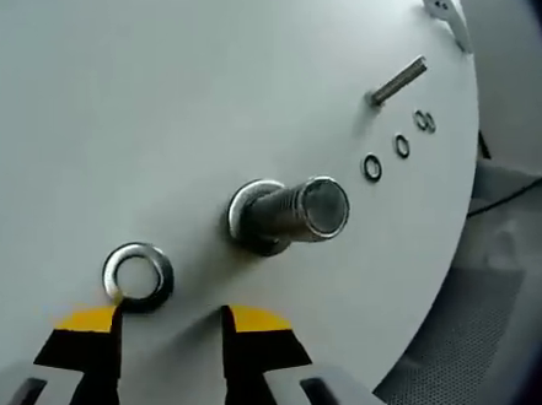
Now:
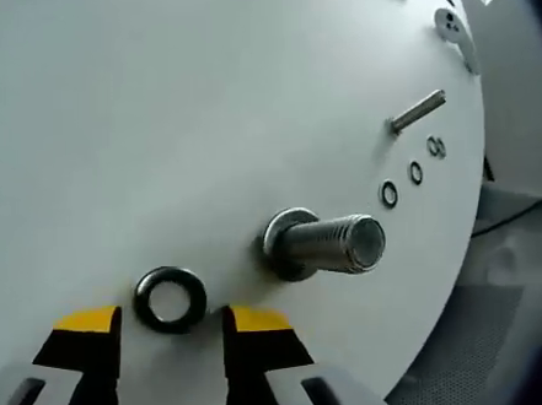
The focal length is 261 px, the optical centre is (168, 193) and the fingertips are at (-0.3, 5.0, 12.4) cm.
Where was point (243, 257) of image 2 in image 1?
[211, 233]
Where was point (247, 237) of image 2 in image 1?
[214, 210]
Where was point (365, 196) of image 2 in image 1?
[346, 170]
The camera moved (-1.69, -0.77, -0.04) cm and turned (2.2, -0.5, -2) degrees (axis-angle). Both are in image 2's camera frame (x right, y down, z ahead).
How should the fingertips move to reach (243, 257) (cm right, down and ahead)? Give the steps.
Match in image 1: (211, 233)
Lens distortion: too large to triangulate
Depth by eye ≈ 12.9 cm
Right of the camera ≈ 3.9 cm
Down from the camera ≈ 3.3 cm
From the fingertips = (right, down, depth) - fingertips = (3.9, 3.3, 12.9) - (-0.3, 5.0, 12.4) = (4.2, -1.7, 0.5) cm
Is that point where the fingertips would close? maybe
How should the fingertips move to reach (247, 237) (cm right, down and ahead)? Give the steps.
Match in image 1: (214, 210)
Lens distortion: too large to triangulate
Depth by eye ≈ 13.1 cm
Right of the camera ≈ 4.1 cm
Down from the camera ≈ 2.3 cm
From the fingertips = (right, down, depth) - fingertips = (4.1, 2.3, 13.1) - (-0.3, 5.0, 12.4) = (4.4, -2.7, 0.7) cm
Is that point where the fingertips would close? no
